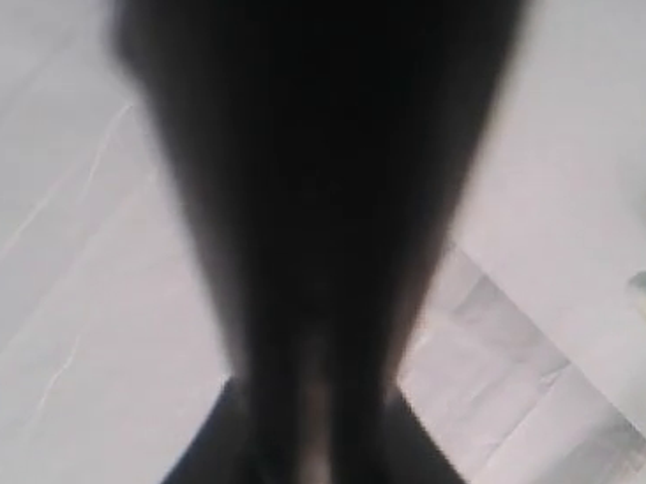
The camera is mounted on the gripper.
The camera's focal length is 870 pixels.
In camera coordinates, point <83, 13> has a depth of 47.7 centimeters.
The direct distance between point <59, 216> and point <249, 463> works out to 46.4 centimeters.
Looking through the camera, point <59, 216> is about 52.9 centimeters away.
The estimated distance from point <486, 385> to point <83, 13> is 55.1 centimeters.
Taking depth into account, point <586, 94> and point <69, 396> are 52.2 centimeters apart.
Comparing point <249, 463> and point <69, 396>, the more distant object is point <69, 396>.
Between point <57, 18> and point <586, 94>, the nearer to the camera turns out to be point <586, 94>.
